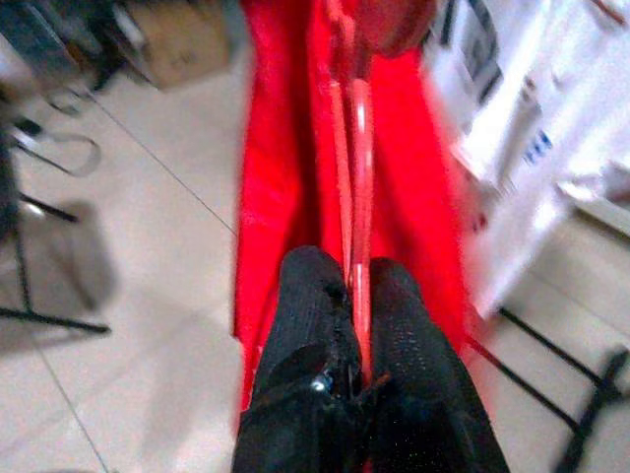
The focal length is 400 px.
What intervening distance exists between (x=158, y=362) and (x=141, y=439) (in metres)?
0.16

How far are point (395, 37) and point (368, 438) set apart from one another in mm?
63

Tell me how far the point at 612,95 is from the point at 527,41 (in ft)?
0.42

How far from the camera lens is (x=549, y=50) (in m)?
0.59

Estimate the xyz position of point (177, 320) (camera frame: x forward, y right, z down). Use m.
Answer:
(0.974, -0.333, 0.221)

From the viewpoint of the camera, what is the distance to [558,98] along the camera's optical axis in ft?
1.92

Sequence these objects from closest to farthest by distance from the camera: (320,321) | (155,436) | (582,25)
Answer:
(320,321), (582,25), (155,436)

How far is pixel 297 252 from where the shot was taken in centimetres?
8.4

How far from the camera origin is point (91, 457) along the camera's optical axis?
2.635ft

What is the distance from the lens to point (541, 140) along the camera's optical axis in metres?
0.61

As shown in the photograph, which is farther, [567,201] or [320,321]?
[567,201]

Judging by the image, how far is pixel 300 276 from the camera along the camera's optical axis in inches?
2.98

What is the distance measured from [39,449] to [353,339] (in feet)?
3.39

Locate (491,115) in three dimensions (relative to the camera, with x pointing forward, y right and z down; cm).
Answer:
(56.7, 25.7, -16.5)

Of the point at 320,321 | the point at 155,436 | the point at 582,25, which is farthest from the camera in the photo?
the point at 155,436

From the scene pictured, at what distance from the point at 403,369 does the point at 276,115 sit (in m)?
0.12

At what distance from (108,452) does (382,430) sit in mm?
965

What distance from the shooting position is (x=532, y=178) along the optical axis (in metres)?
0.64

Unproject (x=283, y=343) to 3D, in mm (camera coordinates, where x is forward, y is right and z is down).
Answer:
(64, -5, 18)

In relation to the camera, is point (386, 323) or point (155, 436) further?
point (155, 436)

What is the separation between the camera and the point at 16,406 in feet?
2.83

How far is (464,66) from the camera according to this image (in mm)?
680

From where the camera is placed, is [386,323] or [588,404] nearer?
[386,323]
